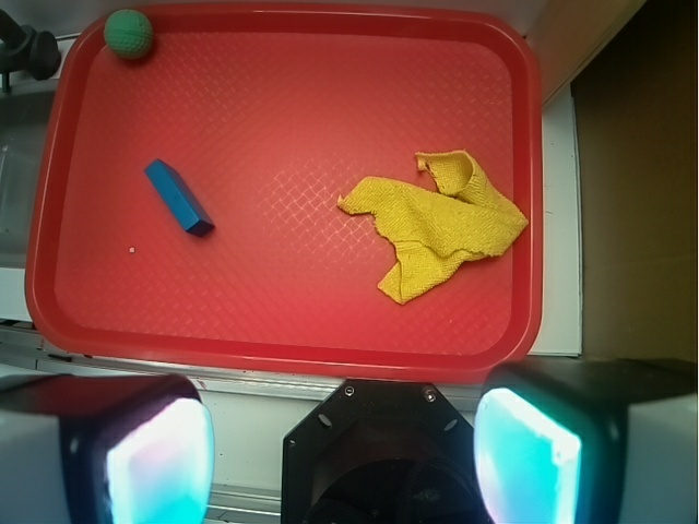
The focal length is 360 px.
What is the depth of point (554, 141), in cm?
28.9
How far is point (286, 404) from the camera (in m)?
0.278
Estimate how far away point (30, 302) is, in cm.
27.5
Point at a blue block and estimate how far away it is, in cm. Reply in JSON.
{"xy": [179, 198], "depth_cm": 26.2}
